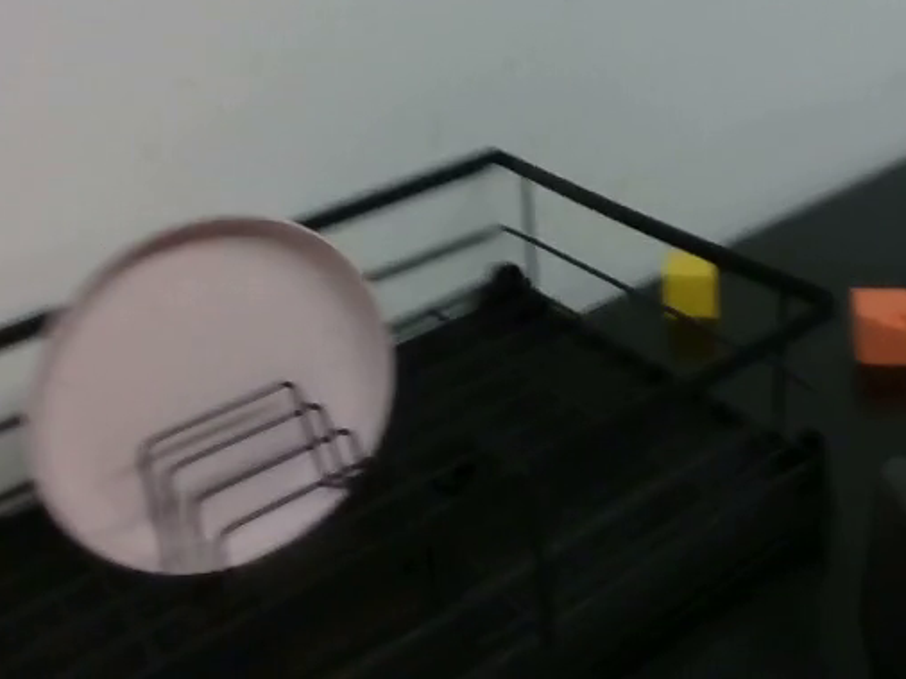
Query: The plate @ (x=222, y=312) width? Round it.
Result: Around 20 centimetres
Query: Give me the range from the camera to the plate @ (x=222, y=312). Round it.
Result: Around 60 centimetres
